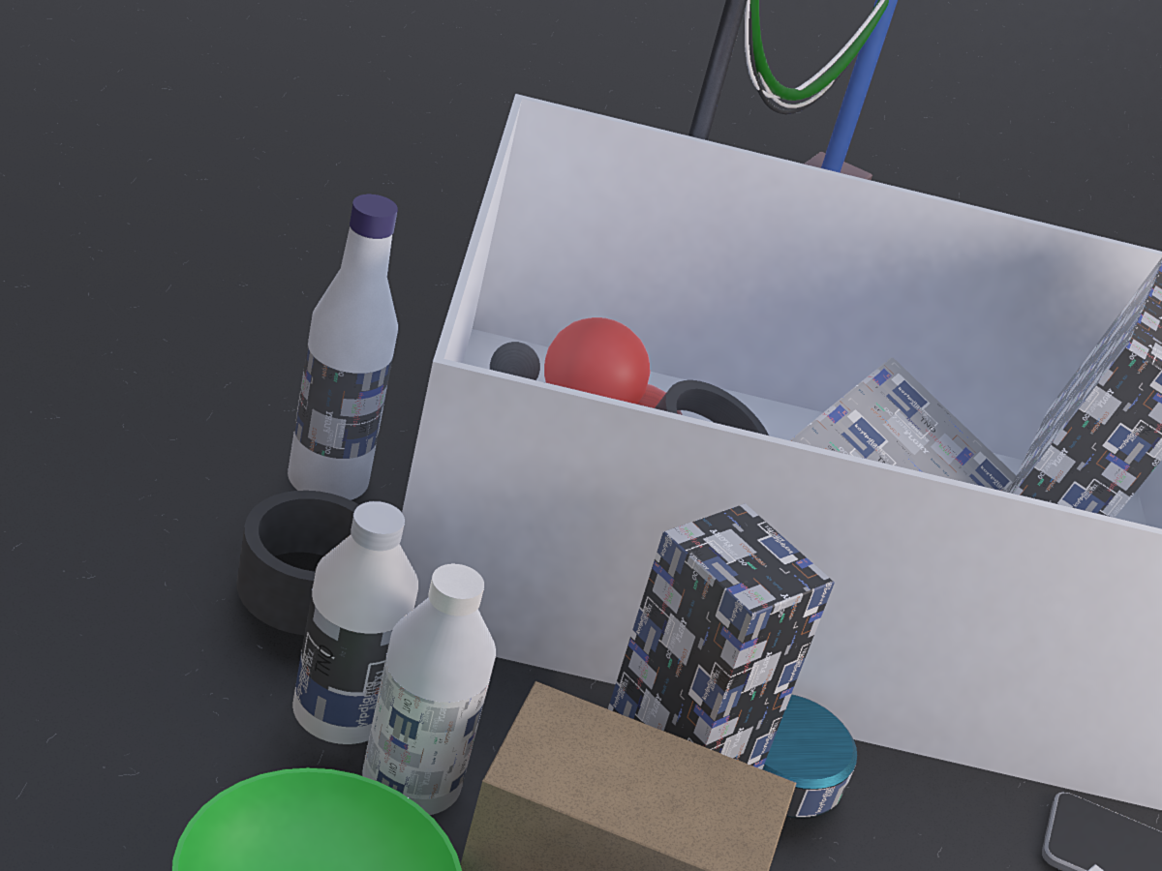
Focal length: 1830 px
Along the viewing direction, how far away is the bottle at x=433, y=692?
~1.05 m
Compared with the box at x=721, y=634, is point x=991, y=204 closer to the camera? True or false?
False
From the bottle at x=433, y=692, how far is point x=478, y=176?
~0.84 m
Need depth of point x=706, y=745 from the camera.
~1.08 m
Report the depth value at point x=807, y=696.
~1.23 m
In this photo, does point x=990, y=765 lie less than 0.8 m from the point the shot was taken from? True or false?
False
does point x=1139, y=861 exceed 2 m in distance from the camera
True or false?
False
